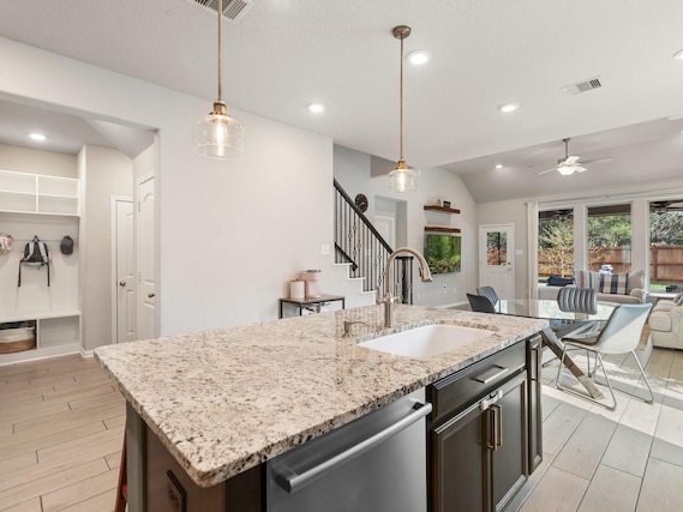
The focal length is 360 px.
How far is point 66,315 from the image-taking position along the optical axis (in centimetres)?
470

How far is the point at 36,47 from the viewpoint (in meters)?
2.59

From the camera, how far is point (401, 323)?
1.85 meters

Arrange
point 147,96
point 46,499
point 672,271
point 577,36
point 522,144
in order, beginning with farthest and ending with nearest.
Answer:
1. point 672,271
2. point 522,144
3. point 147,96
4. point 577,36
5. point 46,499

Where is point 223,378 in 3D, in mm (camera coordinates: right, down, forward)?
(-352, 367, 1098)

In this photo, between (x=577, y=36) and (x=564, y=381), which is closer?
(x=577, y=36)

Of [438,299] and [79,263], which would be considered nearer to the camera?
[79,263]

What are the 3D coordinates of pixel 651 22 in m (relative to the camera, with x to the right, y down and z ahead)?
(1.93, -1.45, 2.20)

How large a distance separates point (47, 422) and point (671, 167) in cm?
905

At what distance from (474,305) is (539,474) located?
1.80 meters

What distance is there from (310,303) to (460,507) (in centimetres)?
251

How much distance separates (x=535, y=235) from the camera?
8.05 m

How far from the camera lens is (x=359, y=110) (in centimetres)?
363

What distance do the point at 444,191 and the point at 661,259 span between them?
4249 mm

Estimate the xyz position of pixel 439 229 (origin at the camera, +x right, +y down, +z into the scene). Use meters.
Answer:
(2.09, -0.56, 7.61)

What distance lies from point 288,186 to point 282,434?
3481mm

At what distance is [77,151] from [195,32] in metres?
3.56

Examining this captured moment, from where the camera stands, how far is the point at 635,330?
9.69ft

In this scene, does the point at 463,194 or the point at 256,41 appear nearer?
the point at 256,41

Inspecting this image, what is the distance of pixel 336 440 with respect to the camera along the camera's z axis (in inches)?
34.7

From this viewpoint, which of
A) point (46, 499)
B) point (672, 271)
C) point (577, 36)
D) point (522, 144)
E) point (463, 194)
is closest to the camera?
point (46, 499)

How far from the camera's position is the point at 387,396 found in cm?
95

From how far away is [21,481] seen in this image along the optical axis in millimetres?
2143
